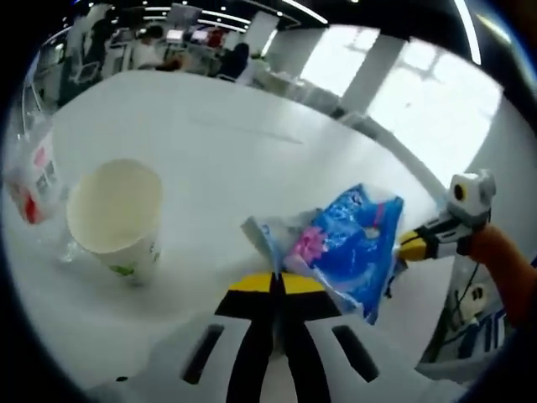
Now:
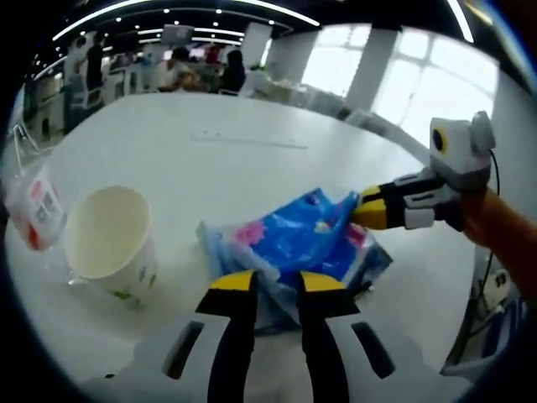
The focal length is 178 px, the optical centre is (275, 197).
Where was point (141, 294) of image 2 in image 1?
[144, 271]
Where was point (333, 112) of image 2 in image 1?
[328, 110]
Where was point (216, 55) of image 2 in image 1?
[219, 40]
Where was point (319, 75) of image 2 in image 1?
[319, 72]
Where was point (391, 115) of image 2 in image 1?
[385, 120]
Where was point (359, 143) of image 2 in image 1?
[351, 143]
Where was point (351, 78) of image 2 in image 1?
[350, 79]
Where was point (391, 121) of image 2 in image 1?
[384, 126]
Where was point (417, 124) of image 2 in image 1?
[410, 133]
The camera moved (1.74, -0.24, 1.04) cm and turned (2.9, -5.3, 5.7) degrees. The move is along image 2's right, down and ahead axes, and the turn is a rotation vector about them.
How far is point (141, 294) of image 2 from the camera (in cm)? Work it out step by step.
Same point in image 1: (144, 271)
Lens distortion: too large to triangulate
Depth ≈ 8.3 cm
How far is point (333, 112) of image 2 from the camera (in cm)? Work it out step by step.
Same point in image 1: (328, 110)
Lens distortion: too large to triangulate
Depth ≈ 226.2 cm
